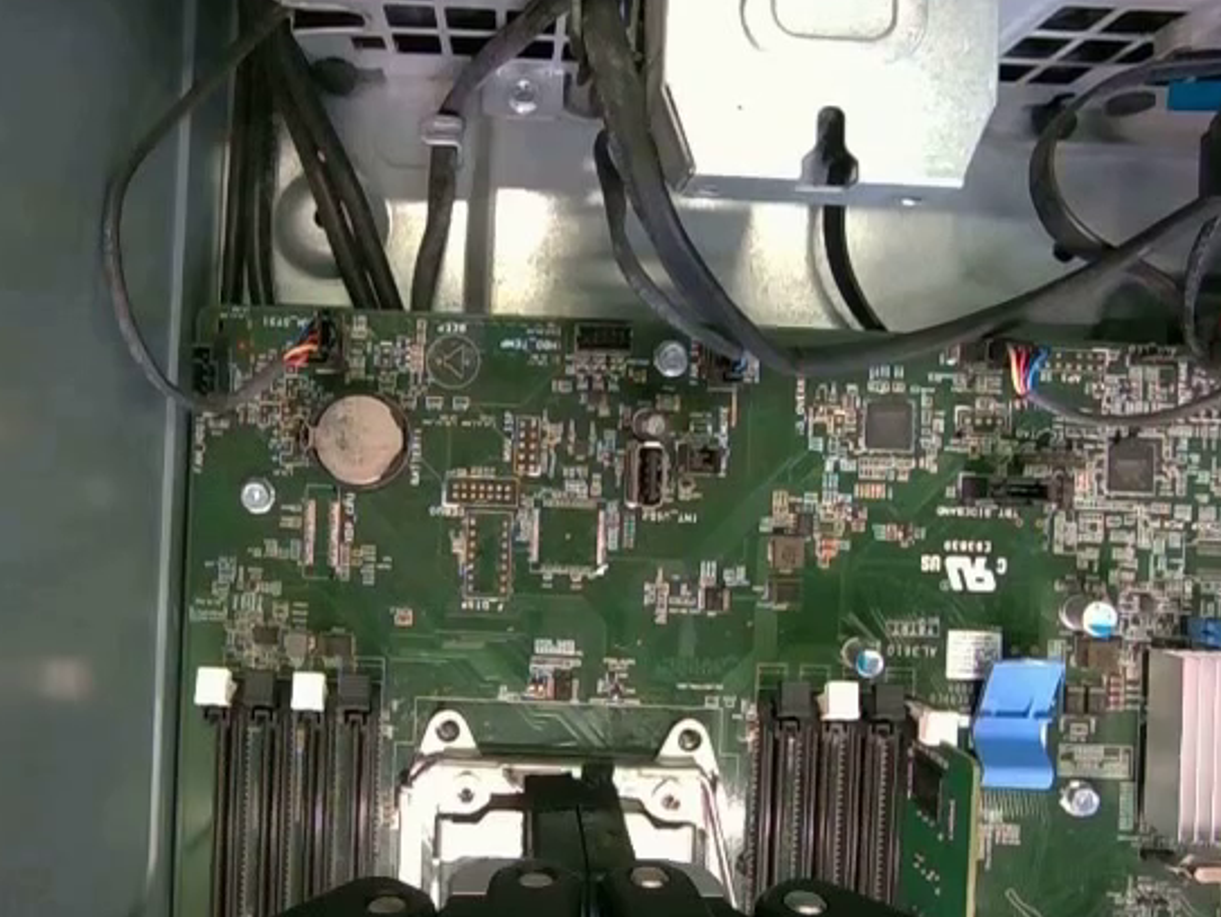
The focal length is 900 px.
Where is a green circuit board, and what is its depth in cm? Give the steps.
Position in the image: (602, 548)
Endpoints: (186, 597), (1141, 667)
Apparent span = sqrt((1141 - 186)^2 + (667 - 597)^2) = 958 px
Real span: about 22.5 cm
Depth = focal length * real span / apparent span = 900 * 22.5 / 958 = 21.1 cm
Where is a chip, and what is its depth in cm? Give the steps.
Position in the image: (1134, 456)
Endpoints: (1132, 438), (1132, 494)
Apparent span = 494 - 438 = 56 px
Real span: about 1.3 cm
Depth = focal length * real span / apparent span = 900 * 1.3 / 56 = 20.9 cm
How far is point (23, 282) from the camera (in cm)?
14.2
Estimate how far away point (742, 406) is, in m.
0.21
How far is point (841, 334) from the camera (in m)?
0.21
